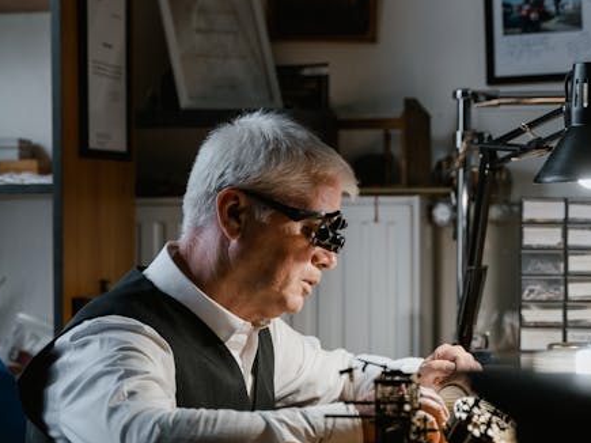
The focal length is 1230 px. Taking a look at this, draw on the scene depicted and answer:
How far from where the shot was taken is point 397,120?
148 inches

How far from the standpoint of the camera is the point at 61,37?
330 centimetres

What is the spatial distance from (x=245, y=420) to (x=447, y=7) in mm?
2286

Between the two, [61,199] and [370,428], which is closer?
[370,428]

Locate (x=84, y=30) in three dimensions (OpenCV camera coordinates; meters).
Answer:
(-0.58, -0.53, 3.41)

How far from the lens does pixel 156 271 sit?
7.40 feet

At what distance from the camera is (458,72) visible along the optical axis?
389 centimetres

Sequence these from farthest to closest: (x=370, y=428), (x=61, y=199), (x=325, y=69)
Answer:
(x=325, y=69)
(x=61, y=199)
(x=370, y=428)

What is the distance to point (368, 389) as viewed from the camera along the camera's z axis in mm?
2618

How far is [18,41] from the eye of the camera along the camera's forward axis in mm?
3768

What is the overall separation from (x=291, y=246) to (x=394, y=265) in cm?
134

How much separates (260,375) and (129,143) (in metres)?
1.46

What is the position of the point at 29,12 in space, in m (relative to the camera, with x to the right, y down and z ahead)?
(-0.81, -0.64, 3.76)

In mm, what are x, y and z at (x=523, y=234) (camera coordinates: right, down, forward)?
(658, 37, 3547)

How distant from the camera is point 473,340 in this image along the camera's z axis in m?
3.40

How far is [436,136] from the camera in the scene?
3881 mm

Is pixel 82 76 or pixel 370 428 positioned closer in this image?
pixel 370 428

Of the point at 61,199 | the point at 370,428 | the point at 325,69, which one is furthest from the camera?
the point at 325,69

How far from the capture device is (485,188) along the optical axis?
292cm

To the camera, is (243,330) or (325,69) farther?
(325,69)

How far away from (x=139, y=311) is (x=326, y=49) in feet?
6.49

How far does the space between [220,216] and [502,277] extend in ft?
5.73

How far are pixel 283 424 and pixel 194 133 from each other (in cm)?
215
